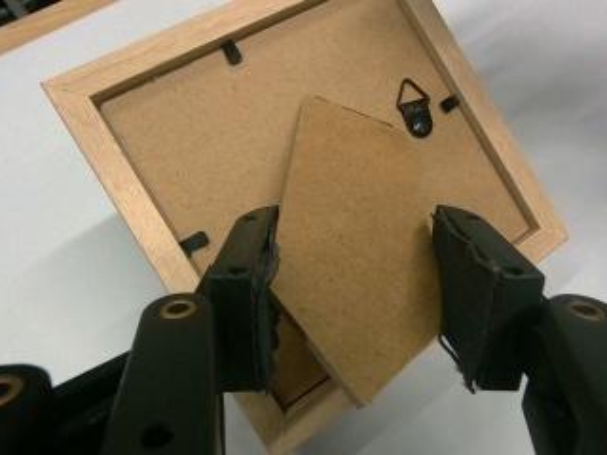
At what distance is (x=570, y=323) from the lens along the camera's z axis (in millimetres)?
62

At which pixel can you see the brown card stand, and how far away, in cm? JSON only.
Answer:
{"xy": [342, 285], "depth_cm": 8.4}

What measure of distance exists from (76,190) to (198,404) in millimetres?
200

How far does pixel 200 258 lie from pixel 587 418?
86 mm

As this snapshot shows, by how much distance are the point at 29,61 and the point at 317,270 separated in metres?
0.31

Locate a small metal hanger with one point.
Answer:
(412, 101)

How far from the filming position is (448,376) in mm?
139

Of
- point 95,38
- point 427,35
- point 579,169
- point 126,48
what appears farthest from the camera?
point 95,38

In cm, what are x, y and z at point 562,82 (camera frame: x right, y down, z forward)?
(13.9, -7.8, 21.5)

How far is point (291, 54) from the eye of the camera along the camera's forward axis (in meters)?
0.12

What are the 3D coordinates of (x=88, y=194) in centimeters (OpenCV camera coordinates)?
(-10.9, -1.7, 21.2)

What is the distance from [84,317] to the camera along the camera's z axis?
0.17m

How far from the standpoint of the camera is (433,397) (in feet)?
0.45

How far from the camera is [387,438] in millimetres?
131

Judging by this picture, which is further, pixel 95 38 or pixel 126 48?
pixel 95 38

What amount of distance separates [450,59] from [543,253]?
0.233 feet

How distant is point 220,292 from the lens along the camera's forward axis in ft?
0.23

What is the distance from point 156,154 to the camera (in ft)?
0.35

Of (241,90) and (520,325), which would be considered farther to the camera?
(241,90)
